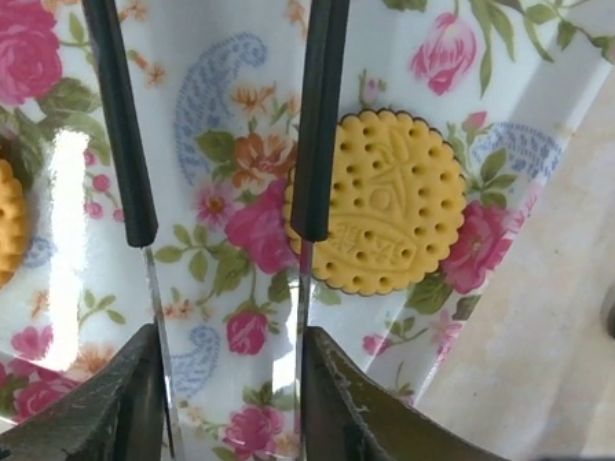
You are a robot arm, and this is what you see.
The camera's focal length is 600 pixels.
Operator: Give me the depth of pixel 245,15. (in m) Leave out the unit.
Robot: 0.148
Operator: I need to know: is pixel 352,174 over 0.06 m from the camera?
Robot: Yes.
Operator: Find the distance between pixel 471,169 and the camera. (in m) Leave out the unit.
Robot: 0.170
